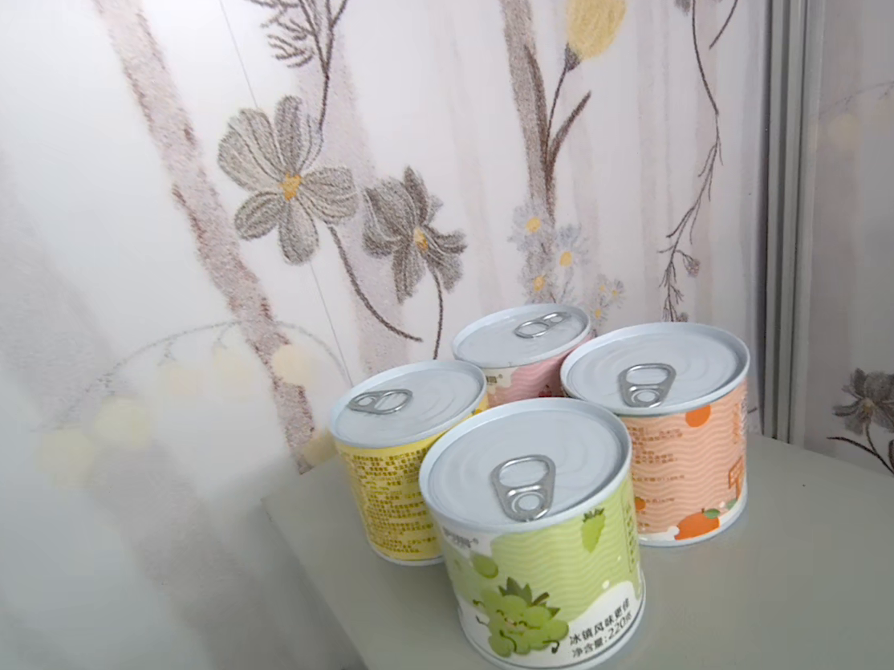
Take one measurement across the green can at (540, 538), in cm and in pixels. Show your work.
True size ≈ 6.5 cm
Endpoints: (445, 566), (635, 511)
Size in pixels = √((635 - 445)² + (566 - 511)²) = 198 px
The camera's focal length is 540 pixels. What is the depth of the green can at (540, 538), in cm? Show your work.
Distance = focal length × true size / size in pixels = 540 × 6.5 / 198 = 17.7 cm
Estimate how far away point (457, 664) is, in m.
0.20
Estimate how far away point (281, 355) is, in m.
0.41
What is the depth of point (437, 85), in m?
0.43
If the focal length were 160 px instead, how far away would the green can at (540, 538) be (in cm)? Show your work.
Distance = focal length × true size / size in pixels = 160 × 6.5 / 198 = 5.3 cm
